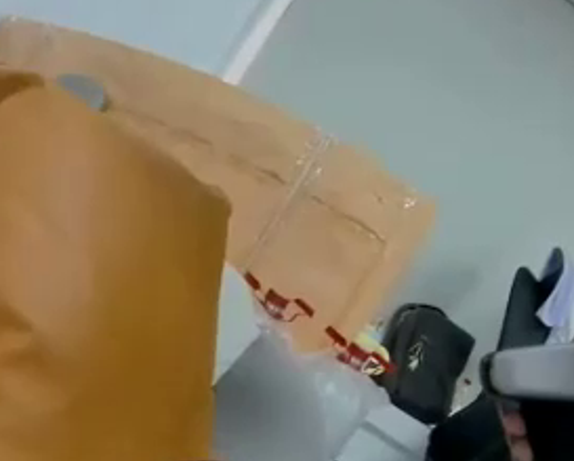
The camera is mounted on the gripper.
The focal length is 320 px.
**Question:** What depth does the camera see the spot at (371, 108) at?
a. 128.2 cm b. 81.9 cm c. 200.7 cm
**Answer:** a

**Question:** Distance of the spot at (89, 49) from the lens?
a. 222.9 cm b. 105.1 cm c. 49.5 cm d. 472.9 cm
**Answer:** b

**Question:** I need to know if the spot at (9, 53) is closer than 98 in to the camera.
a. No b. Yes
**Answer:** b

